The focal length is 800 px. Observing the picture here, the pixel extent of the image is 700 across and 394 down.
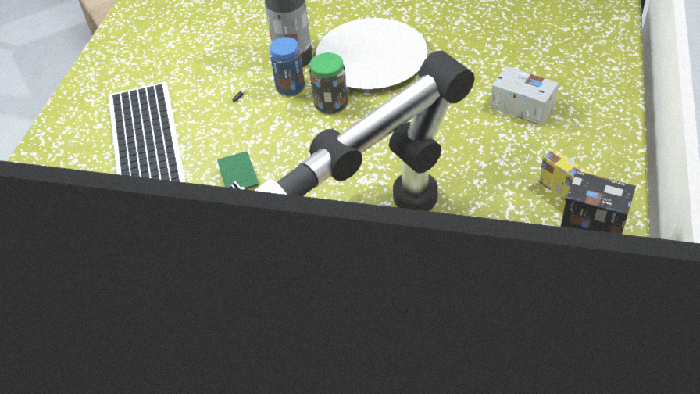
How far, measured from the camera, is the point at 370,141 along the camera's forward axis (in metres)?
1.37

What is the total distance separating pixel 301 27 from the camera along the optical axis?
5.711 ft

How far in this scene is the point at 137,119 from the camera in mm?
1707

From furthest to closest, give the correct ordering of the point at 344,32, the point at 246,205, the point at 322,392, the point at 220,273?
1. the point at 344,32
2. the point at 322,392
3. the point at 220,273
4. the point at 246,205

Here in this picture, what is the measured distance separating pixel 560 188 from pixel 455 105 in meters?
0.32

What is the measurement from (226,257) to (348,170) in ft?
1.95

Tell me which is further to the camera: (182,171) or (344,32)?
(344,32)

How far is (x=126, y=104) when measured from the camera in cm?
174.3

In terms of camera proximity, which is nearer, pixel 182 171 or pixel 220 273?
pixel 220 273

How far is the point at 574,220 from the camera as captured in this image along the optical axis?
1313 mm

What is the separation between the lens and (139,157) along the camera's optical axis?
1630 mm

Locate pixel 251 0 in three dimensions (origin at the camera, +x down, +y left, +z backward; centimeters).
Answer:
(-49.3, 24.8, -200.3)

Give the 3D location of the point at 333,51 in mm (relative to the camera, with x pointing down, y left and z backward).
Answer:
(-332, 38, -1828)

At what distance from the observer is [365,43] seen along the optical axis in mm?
1850

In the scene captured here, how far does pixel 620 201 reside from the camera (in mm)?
1272

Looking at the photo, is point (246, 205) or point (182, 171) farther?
point (182, 171)

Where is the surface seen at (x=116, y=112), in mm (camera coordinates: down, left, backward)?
(-183, 506, -1728)

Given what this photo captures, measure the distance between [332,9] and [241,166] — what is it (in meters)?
0.58

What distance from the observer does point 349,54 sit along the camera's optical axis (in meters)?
1.83

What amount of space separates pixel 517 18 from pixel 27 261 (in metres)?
1.33

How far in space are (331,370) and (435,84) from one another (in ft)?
1.91

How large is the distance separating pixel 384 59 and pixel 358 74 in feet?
0.25

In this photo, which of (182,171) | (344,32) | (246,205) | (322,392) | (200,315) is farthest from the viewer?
(344,32)
